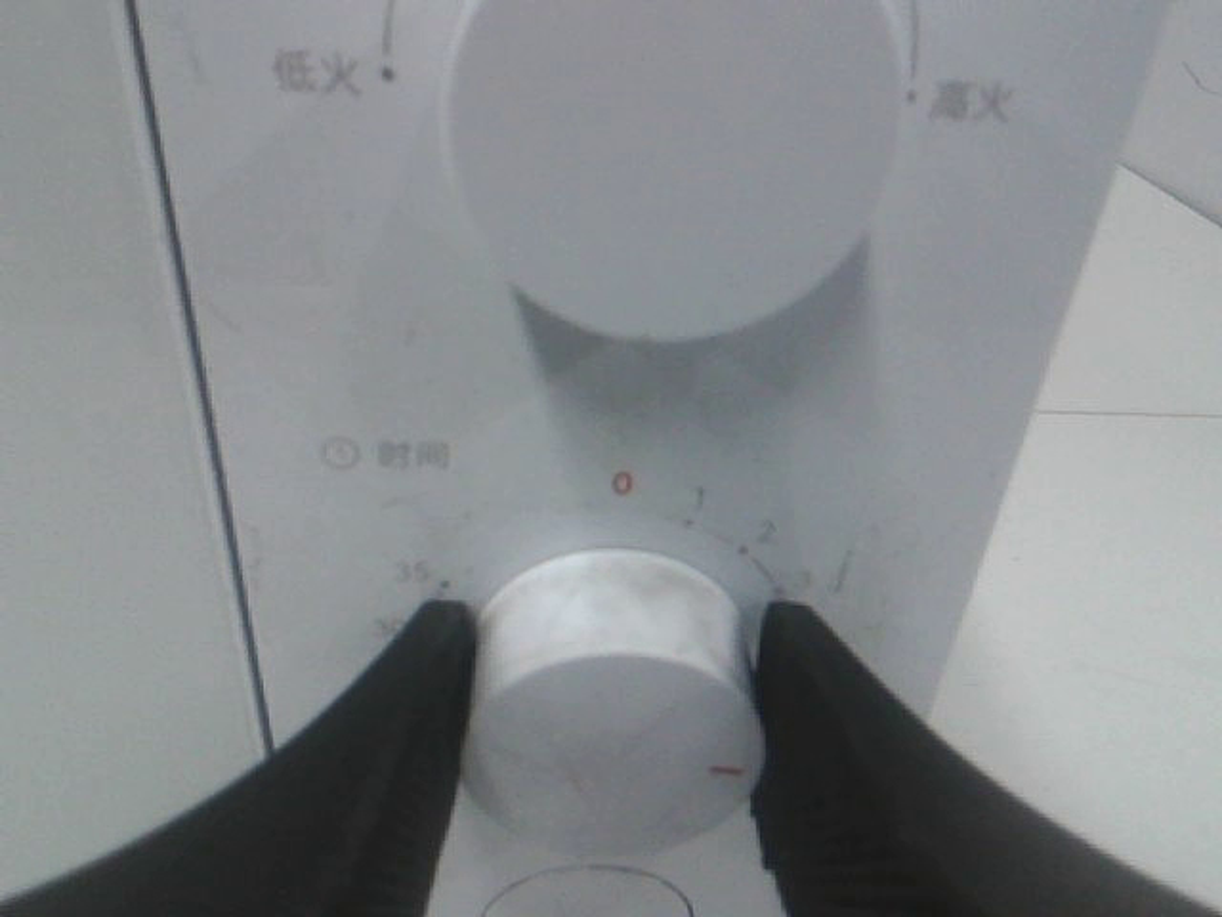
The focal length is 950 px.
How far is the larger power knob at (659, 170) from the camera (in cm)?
7.5
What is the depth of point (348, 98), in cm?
8.4
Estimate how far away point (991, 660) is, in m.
0.276
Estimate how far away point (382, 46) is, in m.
0.082
